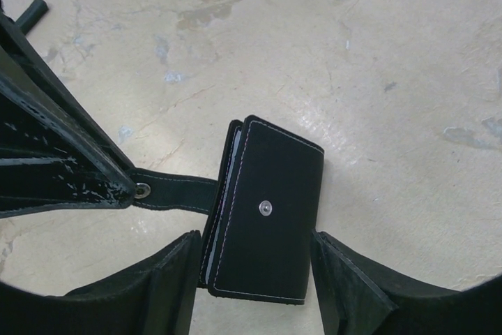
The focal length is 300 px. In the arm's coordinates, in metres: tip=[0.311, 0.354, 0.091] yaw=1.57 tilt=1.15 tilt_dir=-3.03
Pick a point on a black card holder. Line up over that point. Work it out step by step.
Black card holder: at (269, 210)
Where the gripper would land: (268, 254)
Offset right in the image ≈ 0.002 m
Offset up in the image ≈ 0.025 m
Image right, in the arm's axes = (cos(yaw), sin(yaw)) = (cos(1.57), sin(1.57)) = (0.001, 1.000)
Image up, in the arm's axes = (-sin(yaw), cos(yaw)) = (-1.000, 0.001)
Move = offset right · image right + offset up · image up = 0.002 · (0.001, 1.000) + 0.025 · (-1.000, 0.001) = (-0.025, 0.002) m
New position = tip + move = (0.311, 0.354) + (-0.025, 0.002) = (0.286, 0.356) m
Distance to move = √((-0.025)² + 0.002²) = 0.025 m
Lined up before moving (within 0.02 m)? 0.025 ≥ 0.02, so no
